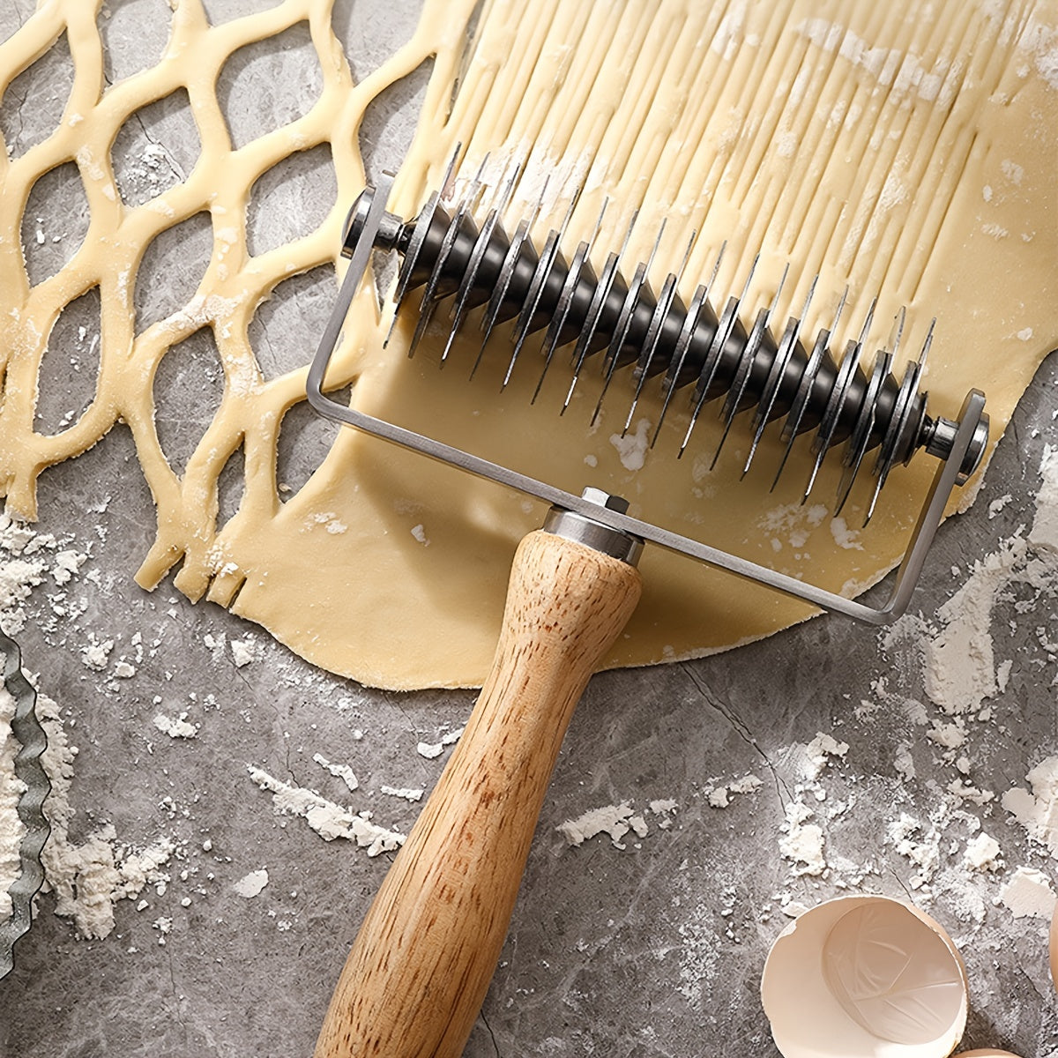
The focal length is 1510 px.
Query: How far does the metal roller shaft extend at its longest (cm)?
Result: 13.0
Query: How far into the scene is the metal roller shaft, counting from the camera (cm)?
Result: 29.2
